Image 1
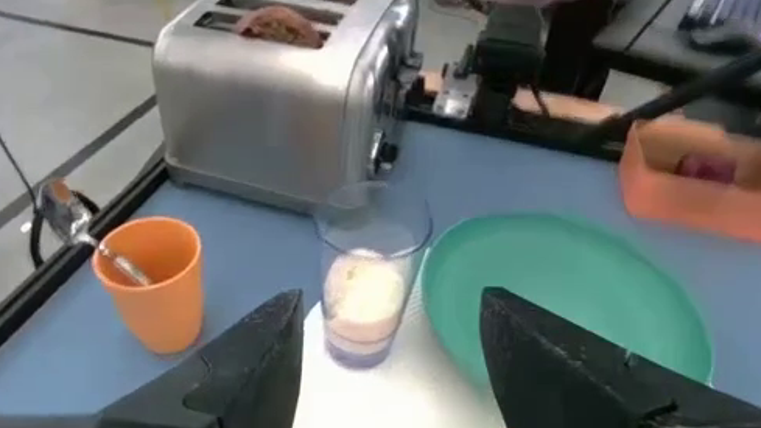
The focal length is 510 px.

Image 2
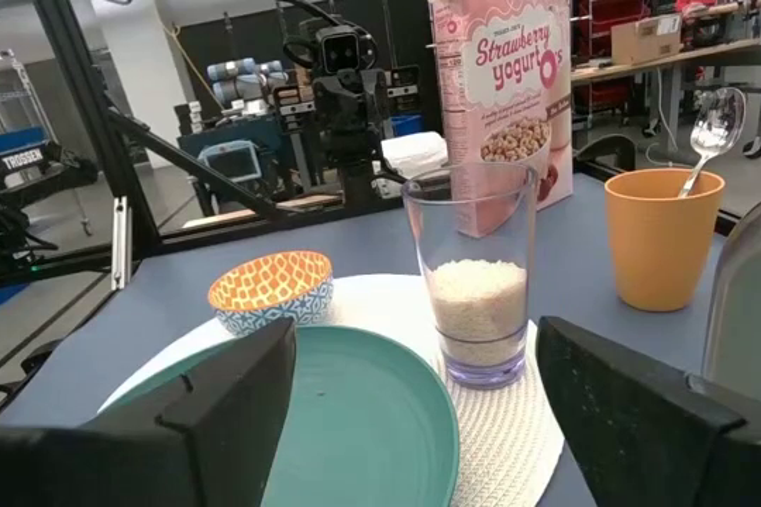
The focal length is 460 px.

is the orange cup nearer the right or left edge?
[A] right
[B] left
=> A
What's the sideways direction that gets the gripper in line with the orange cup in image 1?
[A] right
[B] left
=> B
